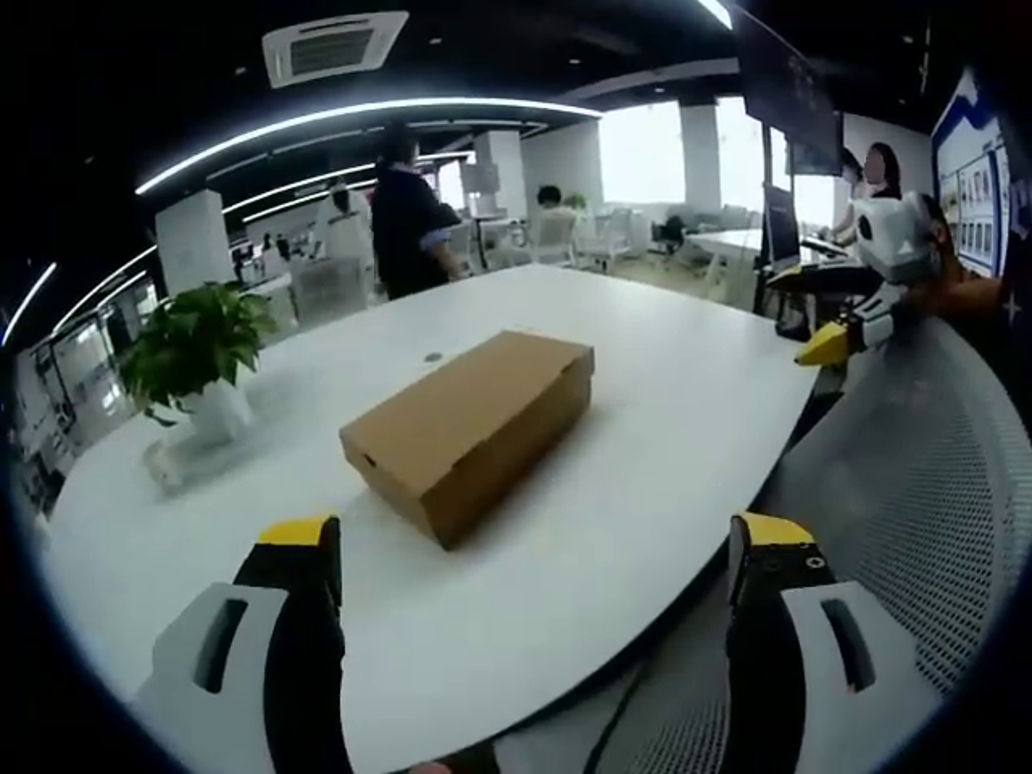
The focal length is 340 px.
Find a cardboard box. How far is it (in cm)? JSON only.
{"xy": [442, 450], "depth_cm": 29.9}
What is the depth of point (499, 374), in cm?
40.8
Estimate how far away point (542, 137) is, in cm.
556.0
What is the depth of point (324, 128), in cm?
330.9
